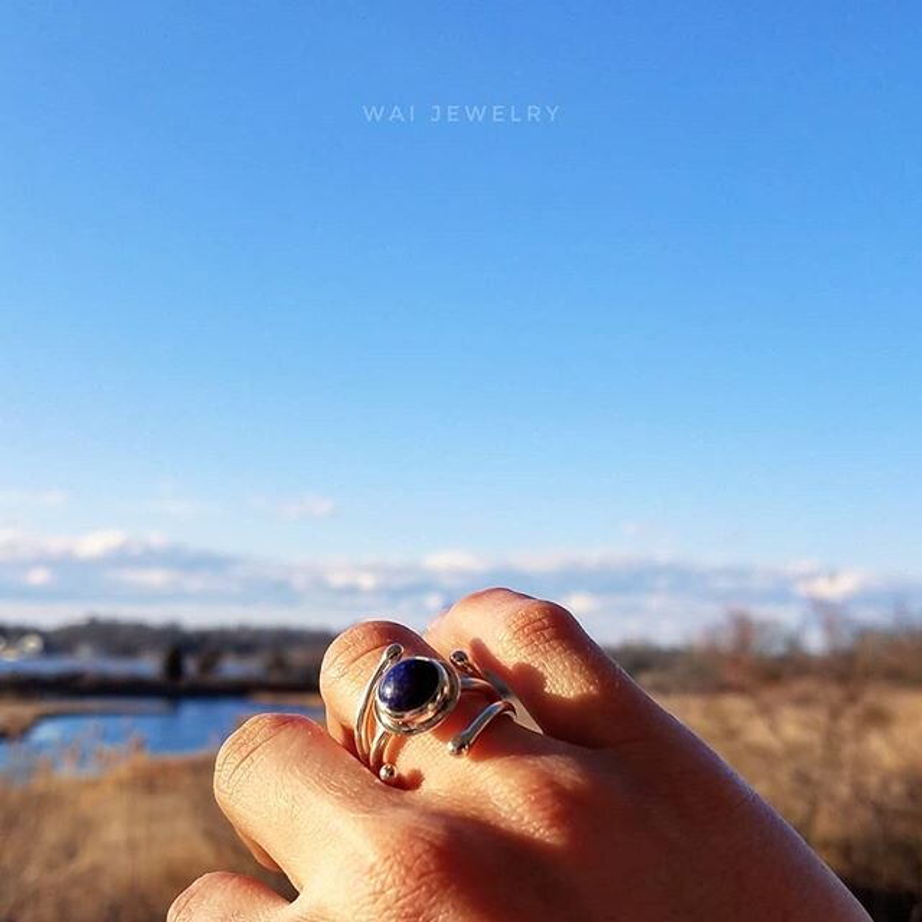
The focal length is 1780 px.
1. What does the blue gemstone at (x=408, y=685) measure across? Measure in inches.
0.3 in
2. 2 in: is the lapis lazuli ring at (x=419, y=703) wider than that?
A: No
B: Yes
A
